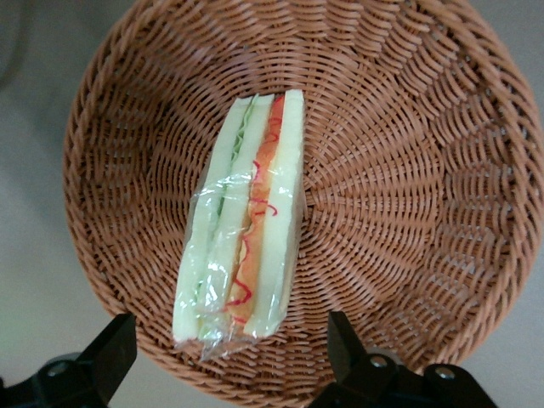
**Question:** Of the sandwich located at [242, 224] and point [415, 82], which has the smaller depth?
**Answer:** the sandwich located at [242, 224]

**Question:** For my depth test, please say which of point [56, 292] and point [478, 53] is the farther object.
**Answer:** point [56, 292]

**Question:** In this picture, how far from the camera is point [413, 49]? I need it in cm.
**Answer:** ~18.9 centimetres

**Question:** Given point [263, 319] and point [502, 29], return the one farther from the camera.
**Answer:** point [502, 29]

